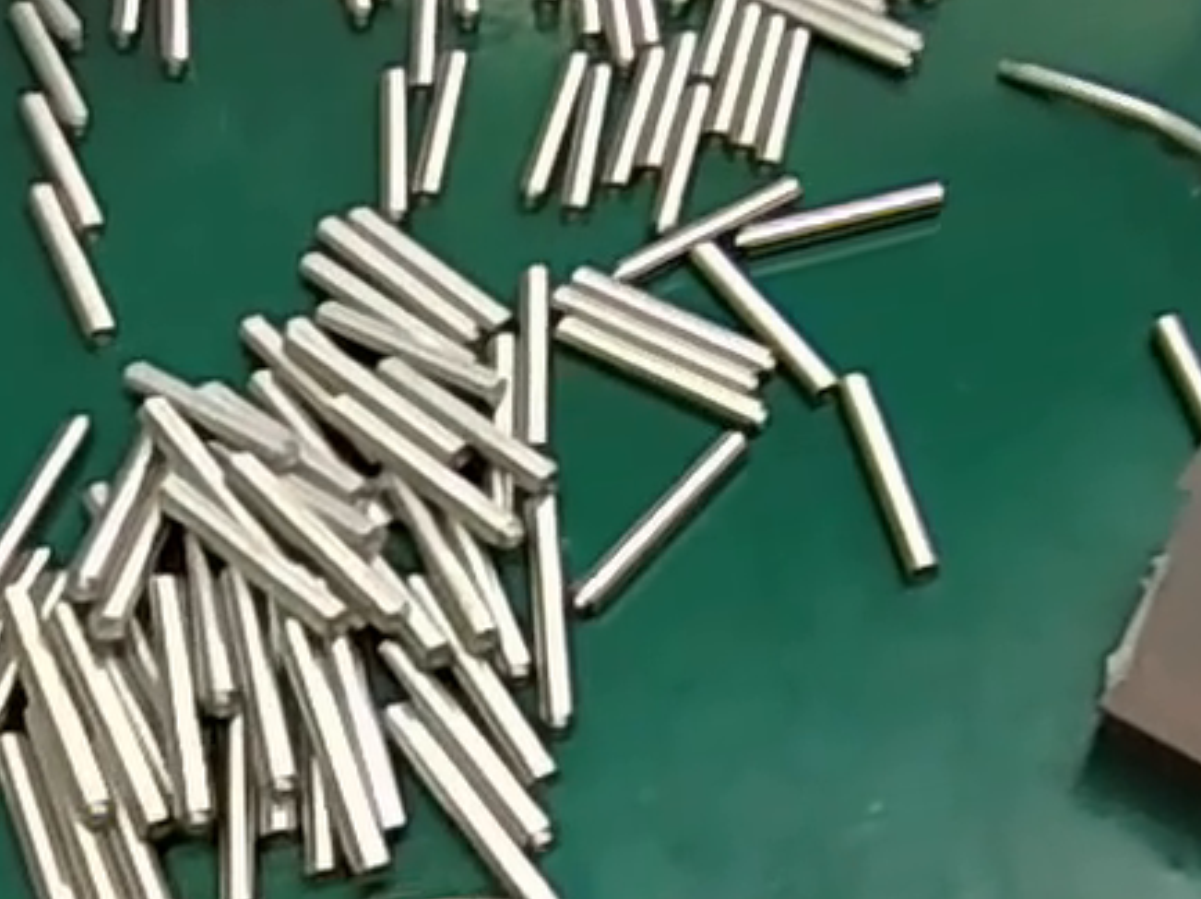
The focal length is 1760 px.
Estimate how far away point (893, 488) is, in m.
0.410
